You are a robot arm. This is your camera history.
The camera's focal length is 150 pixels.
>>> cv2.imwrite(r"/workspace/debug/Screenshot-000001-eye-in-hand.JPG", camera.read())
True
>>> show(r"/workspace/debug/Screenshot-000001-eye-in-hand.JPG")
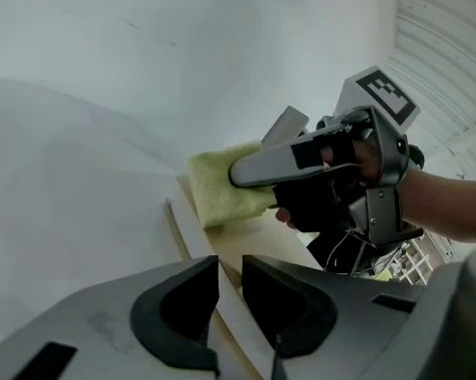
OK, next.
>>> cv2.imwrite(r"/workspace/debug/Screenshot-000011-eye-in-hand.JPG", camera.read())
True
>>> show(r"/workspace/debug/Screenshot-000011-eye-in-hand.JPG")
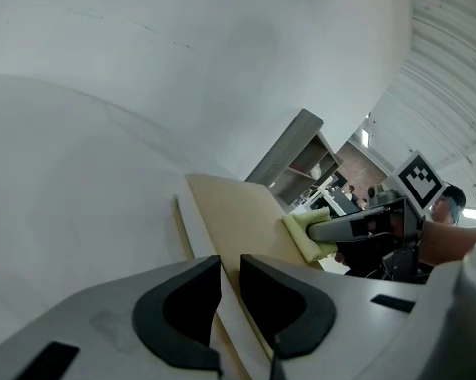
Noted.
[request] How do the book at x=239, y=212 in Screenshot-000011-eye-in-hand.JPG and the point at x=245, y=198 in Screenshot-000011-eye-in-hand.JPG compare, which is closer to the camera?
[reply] the book at x=239, y=212 in Screenshot-000011-eye-in-hand.JPG
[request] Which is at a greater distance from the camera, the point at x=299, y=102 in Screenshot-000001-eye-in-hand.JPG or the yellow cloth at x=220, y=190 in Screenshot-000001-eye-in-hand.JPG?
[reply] the point at x=299, y=102 in Screenshot-000001-eye-in-hand.JPG
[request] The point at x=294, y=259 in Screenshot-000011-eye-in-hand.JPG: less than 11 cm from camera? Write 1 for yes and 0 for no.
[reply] 0
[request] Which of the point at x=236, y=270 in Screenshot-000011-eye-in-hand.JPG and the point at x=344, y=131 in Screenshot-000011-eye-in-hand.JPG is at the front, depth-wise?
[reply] the point at x=236, y=270 in Screenshot-000011-eye-in-hand.JPG
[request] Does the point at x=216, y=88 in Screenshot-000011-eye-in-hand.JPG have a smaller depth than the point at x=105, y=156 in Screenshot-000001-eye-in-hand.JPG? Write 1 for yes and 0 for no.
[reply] 0
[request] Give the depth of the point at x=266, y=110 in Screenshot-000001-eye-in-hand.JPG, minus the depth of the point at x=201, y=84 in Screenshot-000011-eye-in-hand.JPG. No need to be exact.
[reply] 25 cm
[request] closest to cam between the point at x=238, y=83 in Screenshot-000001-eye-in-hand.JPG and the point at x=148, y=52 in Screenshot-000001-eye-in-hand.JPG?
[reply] the point at x=148, y=52 in Screenshot-000001-eye-in-hand.JPG
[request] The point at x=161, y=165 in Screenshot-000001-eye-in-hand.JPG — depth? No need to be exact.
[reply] 22 cm
